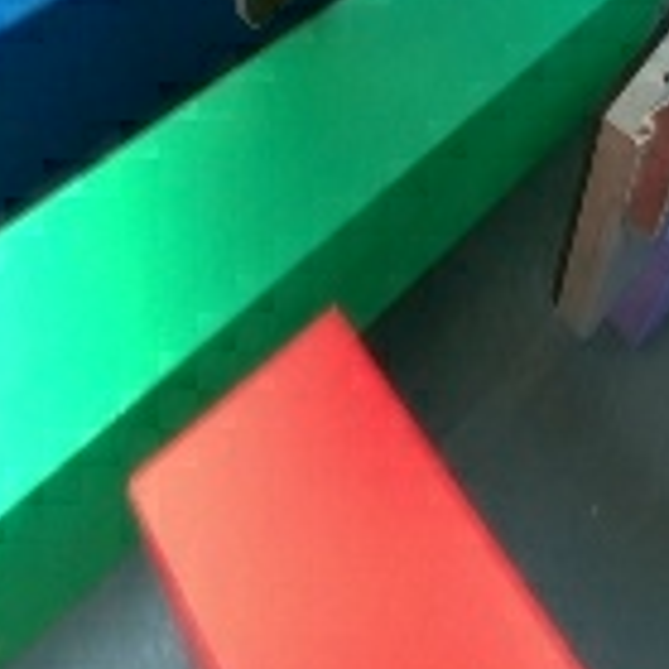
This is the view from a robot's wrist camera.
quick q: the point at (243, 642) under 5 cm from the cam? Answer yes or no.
no

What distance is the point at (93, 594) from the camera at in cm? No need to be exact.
15

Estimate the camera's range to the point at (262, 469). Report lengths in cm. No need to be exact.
9

